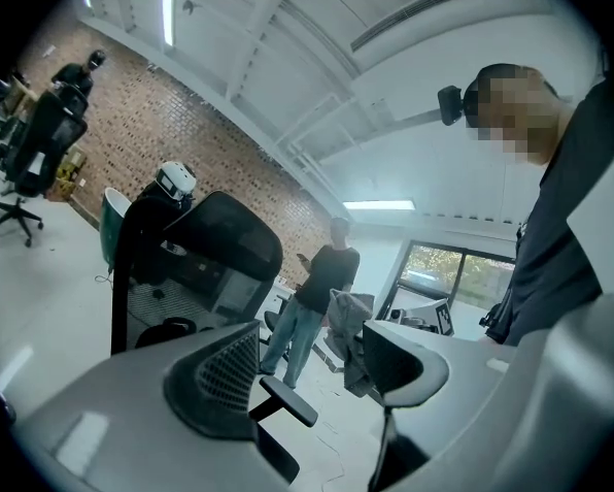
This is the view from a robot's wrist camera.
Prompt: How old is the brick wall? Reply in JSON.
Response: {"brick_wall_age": null, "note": "can't tell from the photo"}

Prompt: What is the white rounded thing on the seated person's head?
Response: It looks like a white helmet or headset.

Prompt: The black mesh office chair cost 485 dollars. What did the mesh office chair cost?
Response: The mesh office chair cost 485 dollars.

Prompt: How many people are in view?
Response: There are four people in view.

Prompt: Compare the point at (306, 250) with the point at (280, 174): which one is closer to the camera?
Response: the point at (280, 174)

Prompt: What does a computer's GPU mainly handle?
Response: Graphics and parallel computation

